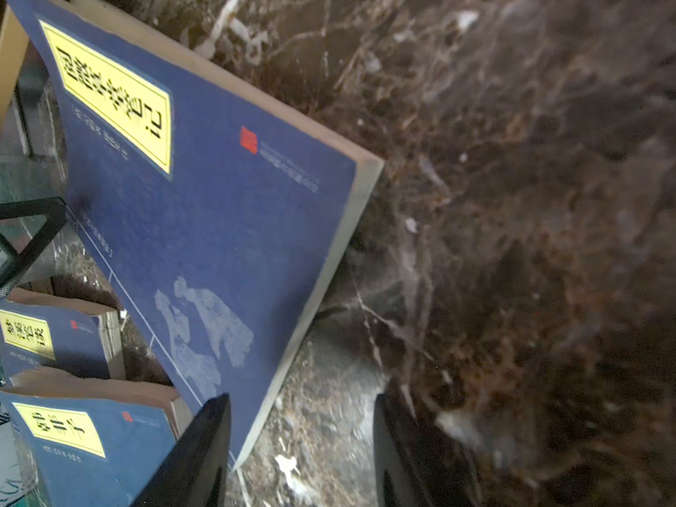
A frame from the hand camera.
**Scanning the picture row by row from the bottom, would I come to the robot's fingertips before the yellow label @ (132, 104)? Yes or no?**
yes

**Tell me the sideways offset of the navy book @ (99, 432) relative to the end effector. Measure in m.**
left: 0.117

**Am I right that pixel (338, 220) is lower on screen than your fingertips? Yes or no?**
no

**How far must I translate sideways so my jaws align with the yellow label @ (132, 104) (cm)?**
left: 6.5

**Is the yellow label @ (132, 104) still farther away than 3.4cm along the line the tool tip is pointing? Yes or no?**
yes

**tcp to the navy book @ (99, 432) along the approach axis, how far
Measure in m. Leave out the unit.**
0.062

